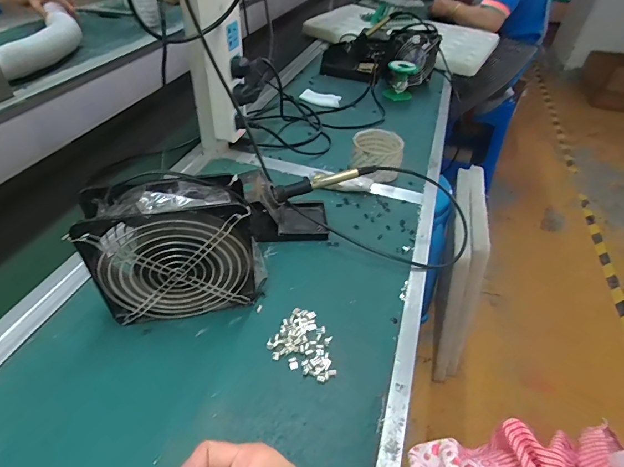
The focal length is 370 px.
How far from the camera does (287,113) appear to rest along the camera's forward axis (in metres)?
0.75

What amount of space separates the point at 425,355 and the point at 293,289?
970 mm

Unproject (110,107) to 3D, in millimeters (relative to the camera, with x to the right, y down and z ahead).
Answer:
(-344, -215, 634)

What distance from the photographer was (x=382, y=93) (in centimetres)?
90.7

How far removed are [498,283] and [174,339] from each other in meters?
1.49

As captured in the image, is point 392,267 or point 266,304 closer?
point 266,304

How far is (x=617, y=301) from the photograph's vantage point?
61.23 inches

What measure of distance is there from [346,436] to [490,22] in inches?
60.95

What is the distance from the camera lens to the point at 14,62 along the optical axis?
81.5 centimetres

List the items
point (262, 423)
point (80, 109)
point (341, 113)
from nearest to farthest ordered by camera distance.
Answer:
point (262, 423) < point (80, 109) < point (341, 113)

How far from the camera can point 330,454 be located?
12.82 inches

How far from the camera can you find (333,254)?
50.0 cm

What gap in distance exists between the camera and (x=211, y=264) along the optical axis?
1.209ft

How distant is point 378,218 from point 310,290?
0.17 m

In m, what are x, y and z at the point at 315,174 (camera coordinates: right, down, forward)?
(0.006, -0.097, 0.612)

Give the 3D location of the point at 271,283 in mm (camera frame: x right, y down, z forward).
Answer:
(-50, 61, 455)

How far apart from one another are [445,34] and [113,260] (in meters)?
1.29

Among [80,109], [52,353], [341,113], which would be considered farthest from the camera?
[341,113]

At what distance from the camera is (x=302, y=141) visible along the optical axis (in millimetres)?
743

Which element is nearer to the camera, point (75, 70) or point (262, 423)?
point (262, 423)

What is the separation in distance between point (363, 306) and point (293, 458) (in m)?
0.18

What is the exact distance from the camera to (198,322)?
1.346 ft
